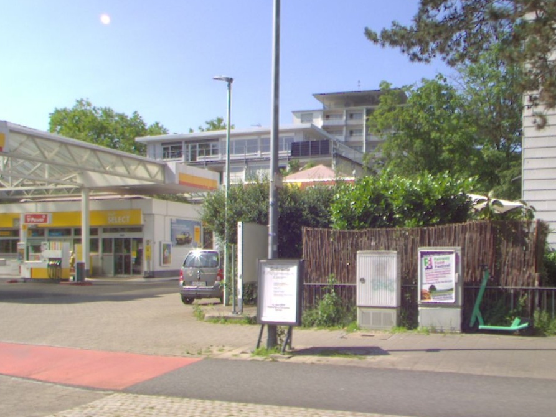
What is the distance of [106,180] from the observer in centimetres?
3480

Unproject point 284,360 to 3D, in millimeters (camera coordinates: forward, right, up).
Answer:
(8452, 96, -2045)

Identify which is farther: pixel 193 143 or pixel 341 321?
pixel 193 143

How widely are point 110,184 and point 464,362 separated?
29.3 meters

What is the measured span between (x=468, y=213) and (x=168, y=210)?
84.2 ft

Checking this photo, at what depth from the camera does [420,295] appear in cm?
1049

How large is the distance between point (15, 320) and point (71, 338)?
3153mm

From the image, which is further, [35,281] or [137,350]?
[35,281]

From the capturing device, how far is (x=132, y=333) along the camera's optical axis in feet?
37.5

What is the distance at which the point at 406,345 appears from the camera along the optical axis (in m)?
9.22

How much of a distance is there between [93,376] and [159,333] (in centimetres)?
344

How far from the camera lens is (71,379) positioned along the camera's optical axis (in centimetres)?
775

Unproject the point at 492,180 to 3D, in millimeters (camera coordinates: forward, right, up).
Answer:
(44214, 15855, 1973)

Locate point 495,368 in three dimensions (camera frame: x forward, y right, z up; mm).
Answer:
(7489, 2781, -1966)

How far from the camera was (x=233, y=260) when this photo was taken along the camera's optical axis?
610 inches

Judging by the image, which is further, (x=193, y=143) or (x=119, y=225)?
(x=193, y=143)

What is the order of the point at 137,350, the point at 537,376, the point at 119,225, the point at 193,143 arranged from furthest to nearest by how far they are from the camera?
the point at 193,143 > the point at 119,225 > the point at 137,350 > the point at 537,376

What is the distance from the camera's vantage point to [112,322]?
42.4 feet

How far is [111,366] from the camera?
8.43m

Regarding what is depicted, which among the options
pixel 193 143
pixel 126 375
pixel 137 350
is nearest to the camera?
pixel 126 375

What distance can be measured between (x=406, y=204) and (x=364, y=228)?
1.14 meters

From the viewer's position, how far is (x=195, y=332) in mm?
11338

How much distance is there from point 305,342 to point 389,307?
192cm
